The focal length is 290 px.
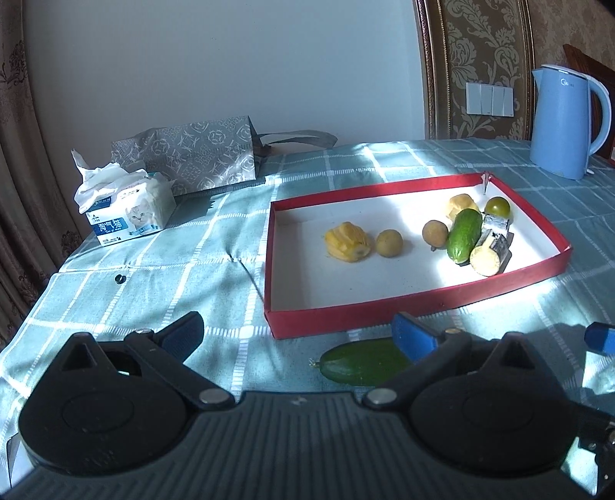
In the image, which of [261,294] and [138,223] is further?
[138,223]

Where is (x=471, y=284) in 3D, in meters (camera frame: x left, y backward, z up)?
(-0.135, -0.191, -0.032)

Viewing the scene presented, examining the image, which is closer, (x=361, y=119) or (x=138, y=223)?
(x=138, y=223)

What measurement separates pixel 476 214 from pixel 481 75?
586 mm

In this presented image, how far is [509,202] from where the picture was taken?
0.975 feet

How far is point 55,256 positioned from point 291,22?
100.6 cm

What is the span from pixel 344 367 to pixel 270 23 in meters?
0.762

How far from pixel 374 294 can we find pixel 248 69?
2.192ft

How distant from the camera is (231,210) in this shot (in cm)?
41.7

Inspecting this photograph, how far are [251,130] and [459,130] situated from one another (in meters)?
0.553

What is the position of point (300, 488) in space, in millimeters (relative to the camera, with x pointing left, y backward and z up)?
(0, -34, -40)

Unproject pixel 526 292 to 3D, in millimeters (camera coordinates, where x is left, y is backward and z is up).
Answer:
(-217, -205, -47)

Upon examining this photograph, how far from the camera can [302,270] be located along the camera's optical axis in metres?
0.284

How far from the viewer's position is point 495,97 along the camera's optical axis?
570mm

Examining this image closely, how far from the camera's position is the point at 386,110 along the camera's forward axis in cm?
69.4

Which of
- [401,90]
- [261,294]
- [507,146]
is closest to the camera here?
[261,294]

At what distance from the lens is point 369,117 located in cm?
70.8

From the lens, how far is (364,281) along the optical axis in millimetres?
258

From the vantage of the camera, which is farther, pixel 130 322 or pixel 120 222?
pixel 120 222

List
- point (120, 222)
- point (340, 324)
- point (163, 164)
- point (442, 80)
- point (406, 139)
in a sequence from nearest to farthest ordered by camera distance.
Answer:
1. point (340, 324)
2. point (120, 222)
3. point (163, 164)
4. point (442, 80)
5. point (406, 139)

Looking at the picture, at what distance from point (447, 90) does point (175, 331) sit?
30.07 inches

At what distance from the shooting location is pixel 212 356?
213mm

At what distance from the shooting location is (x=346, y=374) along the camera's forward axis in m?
0.168
